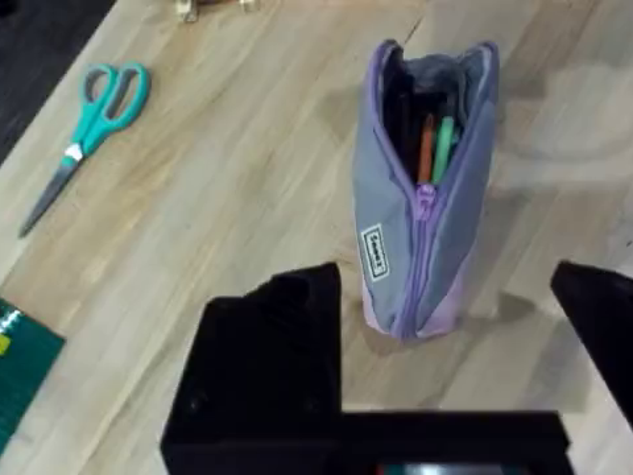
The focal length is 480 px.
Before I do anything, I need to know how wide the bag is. 93 millimeters.
